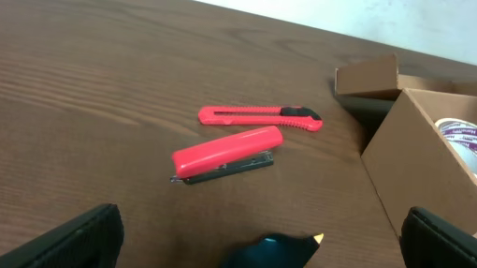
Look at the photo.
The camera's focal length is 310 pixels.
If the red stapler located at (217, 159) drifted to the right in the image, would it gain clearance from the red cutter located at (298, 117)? no
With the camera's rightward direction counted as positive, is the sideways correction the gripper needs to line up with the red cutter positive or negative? positive
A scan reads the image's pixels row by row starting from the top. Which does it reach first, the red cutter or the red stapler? the red cutter
